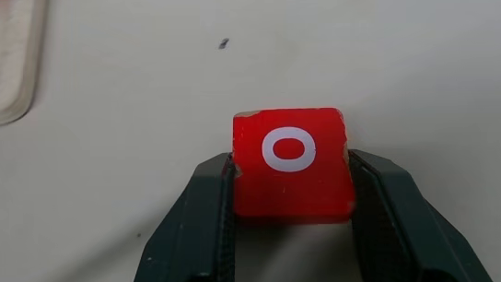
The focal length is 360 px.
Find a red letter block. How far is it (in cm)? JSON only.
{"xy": [290, 151], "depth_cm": 9.4}
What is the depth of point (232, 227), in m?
0.082
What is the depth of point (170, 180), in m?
0.107
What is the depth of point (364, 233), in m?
0.081
